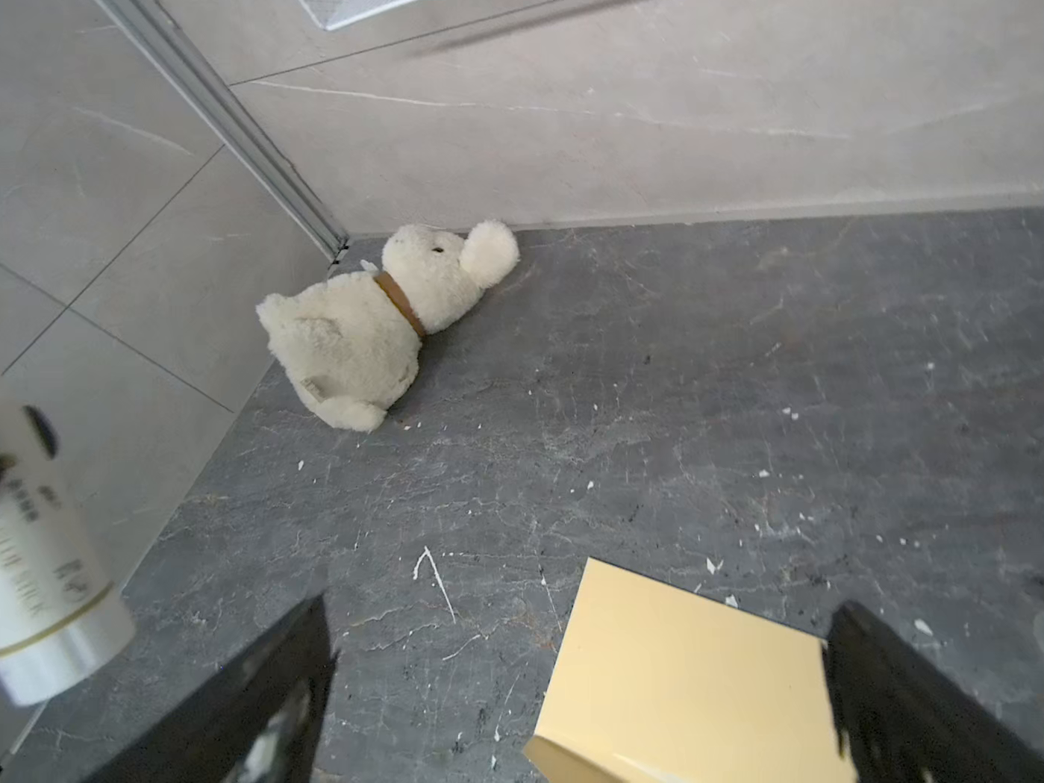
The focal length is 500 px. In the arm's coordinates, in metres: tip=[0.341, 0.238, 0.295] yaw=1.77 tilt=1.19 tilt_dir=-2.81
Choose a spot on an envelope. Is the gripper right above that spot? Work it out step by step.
Envelope: pixel (678, 687)
Spot straight below the gripper: (722, 733)
Offset right in the picture: about -0.024 m
Offset up in the picture: about 0.023 m
Picture right, in the arm's axes = (cos(yaw), sin(yaw)) = (cos(1.77), sin(1.77)) = (-0.198, 0.980)
Picture up, in the arm's axes = (-sin(yaw), cos(yaw)) = (-0.980, -0.198)
Move = offset right * picture right + offset up * picture up = -0.024 * (-0.198, 0.980) + 0.023 * (-0.980, -0.198) = (-0.018, -0.028) m
Goal = tip + move = (0.341, 0.238) + (-0.018, -0.028) = (0.323, 0.210) m
Distance to move = sqrt((-0.018)^2 + (-0.028)^2) = 0.033 m
Lined up (within 0.02 m)? 0.033 >= 0.02, so no
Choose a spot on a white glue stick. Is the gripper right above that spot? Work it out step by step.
White glue stick: pixel (20, 569)
Spot straight below the gripper: (722, 733)
Offset right in the picture: about -0.139 m
Offset up in the picture: about 0.018 m
Picture right, in the arm's axes = (cos(yaw), sin(yaw)) = (cos(1.77), sin(1.77)) = (-0.198, 0.980)
Picture up, in the arm's axes = (-sin(yaw), cos(yaw)) = (-0.980, -0.198)
Move = offset right * picture right + offset up * picture up = -0.139 * (-0.198, 0.980) + 0.018 * (-0.980, -0.198) = (0.010, -0.140) m
Goal = tip + move = (0.341, 0.238) + (0.010, -0.140) = (0.351, 0.098) m
Distance to move = sqrt(0.010^2 + (-0.140)^2) = 0.140 m
Lined up (within 0.02 m)? 0.140 >= 0.02, so no
